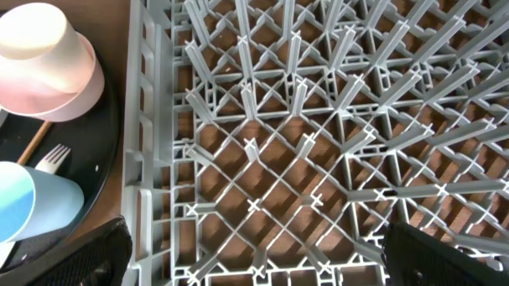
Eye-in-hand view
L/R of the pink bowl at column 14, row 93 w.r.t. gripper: left
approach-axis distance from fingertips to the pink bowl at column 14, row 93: 24 centimeters
